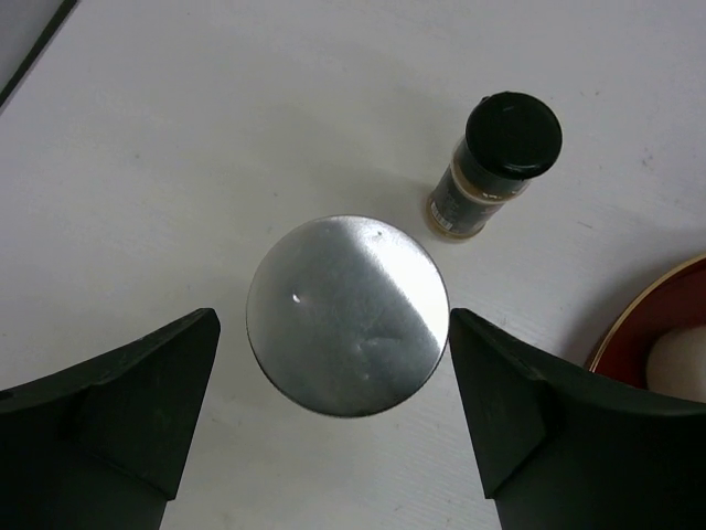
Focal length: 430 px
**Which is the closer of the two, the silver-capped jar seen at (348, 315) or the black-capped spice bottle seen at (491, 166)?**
The silver-capped jar.

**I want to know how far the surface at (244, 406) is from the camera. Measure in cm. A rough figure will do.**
26 cm.

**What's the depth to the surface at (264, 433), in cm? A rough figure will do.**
25 cm.

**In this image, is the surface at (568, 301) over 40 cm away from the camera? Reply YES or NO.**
NO.

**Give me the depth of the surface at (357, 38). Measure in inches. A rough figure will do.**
12 in.

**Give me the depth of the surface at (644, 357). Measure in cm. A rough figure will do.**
26 cm.

